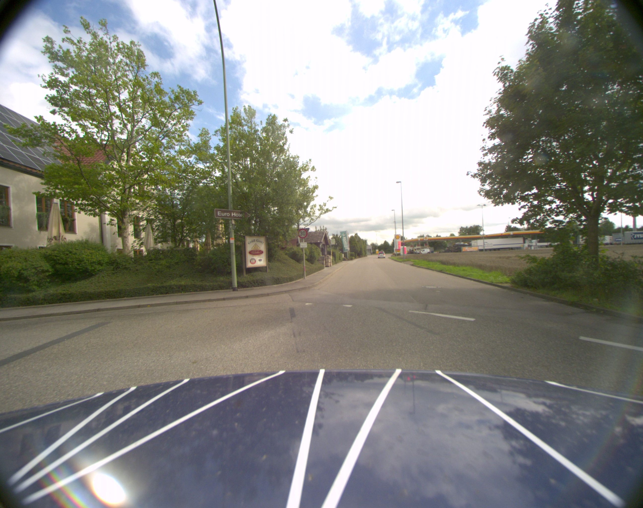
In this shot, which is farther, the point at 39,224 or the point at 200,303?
the point at 39,224

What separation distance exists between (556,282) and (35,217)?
27.3 meters

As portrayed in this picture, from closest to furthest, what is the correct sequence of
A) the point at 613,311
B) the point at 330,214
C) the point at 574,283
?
1. the point at 613,311
2. the point at 574,283
3. the point at 330,214

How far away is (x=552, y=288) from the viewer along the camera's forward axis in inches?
338

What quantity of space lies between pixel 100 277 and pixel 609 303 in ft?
53.9

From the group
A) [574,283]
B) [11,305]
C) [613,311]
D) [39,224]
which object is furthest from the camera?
[39,224]

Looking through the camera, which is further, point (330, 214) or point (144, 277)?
point (330, 214)

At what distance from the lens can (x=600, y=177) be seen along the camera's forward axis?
7021 millimetres

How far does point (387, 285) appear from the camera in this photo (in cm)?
1186

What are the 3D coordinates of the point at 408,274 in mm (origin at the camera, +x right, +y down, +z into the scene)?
(6526, 1397, 17204)

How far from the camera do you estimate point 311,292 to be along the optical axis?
33.2ft

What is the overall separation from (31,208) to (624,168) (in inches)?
1127

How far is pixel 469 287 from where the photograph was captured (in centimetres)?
1080

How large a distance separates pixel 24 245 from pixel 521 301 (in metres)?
25.8

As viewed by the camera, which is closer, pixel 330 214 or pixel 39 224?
pixel 39 224

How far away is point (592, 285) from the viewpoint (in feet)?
21.9

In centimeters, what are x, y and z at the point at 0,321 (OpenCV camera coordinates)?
(-899, 180, 629)

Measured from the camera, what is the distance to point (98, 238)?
1894cm

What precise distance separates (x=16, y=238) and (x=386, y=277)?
75.4 feet

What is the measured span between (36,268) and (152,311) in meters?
4.01

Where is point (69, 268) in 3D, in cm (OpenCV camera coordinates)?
(-852, 40, 760)

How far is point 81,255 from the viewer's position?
7897mm

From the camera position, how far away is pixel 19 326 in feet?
19.6
